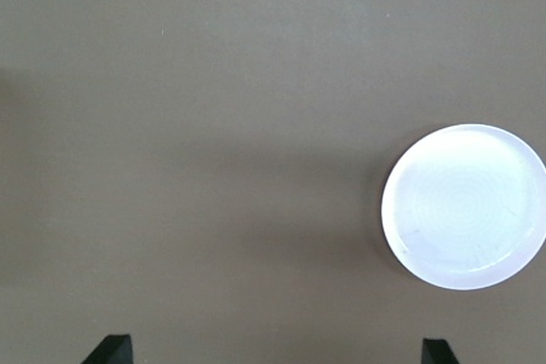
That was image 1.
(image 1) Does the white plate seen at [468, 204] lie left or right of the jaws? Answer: Right
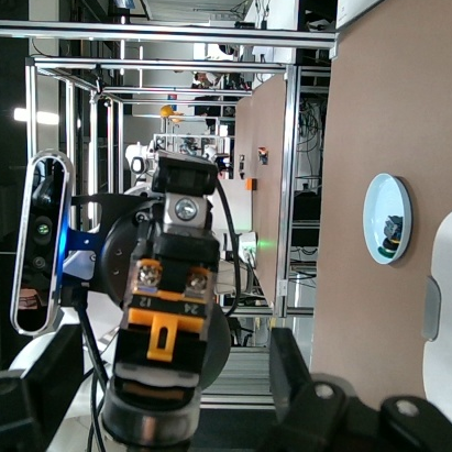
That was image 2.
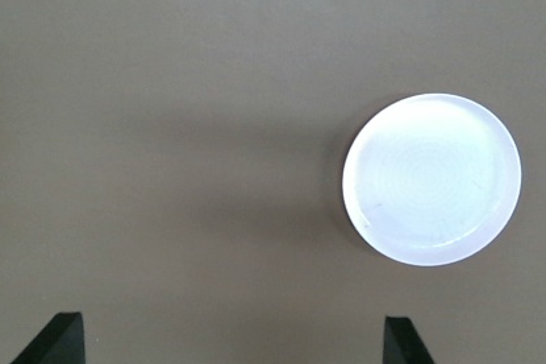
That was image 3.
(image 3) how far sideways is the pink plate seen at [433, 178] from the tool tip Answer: Right by 186 millimeters
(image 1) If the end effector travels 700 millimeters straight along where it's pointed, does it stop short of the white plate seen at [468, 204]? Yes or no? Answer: No
